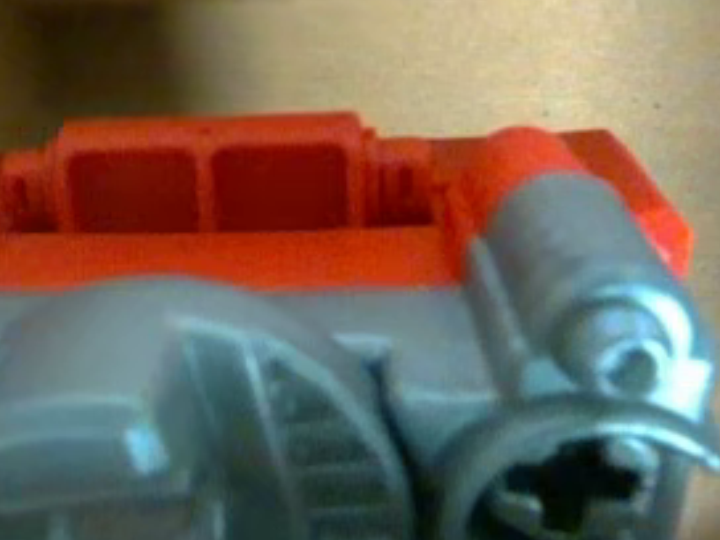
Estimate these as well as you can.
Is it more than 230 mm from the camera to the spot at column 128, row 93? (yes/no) no
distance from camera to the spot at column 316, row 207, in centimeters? 8.8 cm
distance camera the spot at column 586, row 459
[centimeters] 6.0 cm
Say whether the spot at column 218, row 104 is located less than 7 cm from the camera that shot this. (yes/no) no
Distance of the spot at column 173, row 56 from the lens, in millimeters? 150 mm
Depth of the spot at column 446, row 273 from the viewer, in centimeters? 6.8 cm
